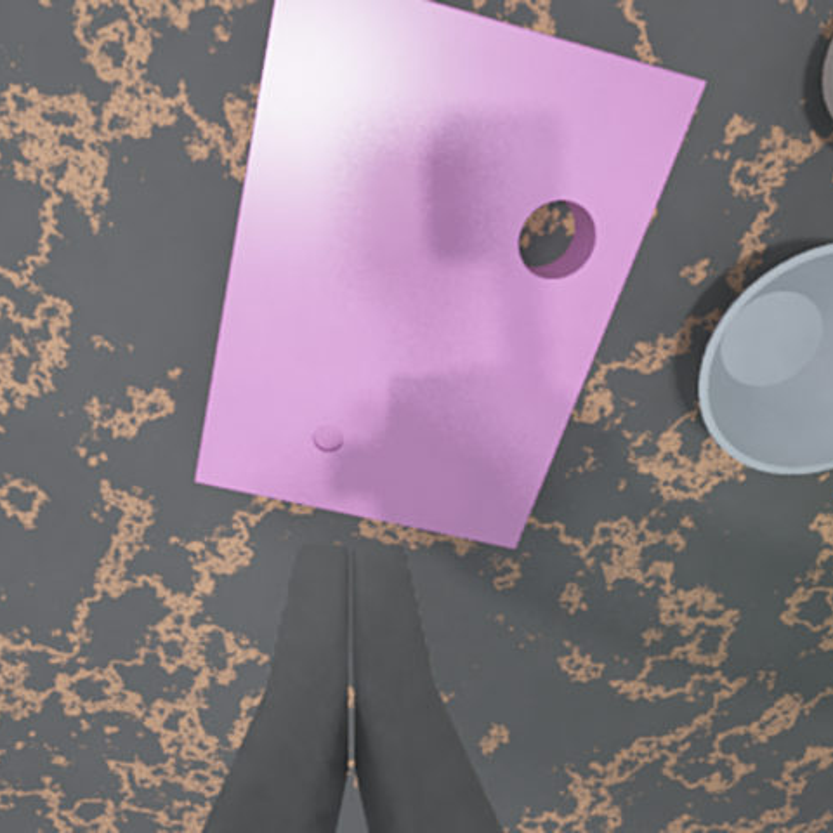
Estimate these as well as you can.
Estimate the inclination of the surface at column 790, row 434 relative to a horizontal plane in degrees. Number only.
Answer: 57
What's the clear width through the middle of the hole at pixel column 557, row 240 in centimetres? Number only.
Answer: 2.8
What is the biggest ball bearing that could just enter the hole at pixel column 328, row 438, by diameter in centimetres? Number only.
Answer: 1.3
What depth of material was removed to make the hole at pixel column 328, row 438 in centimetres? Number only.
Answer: 0.3
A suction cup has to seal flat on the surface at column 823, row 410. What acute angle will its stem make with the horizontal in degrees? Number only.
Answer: 34
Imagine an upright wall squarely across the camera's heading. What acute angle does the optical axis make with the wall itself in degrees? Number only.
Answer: 24
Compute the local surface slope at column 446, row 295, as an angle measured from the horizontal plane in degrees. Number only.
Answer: 0
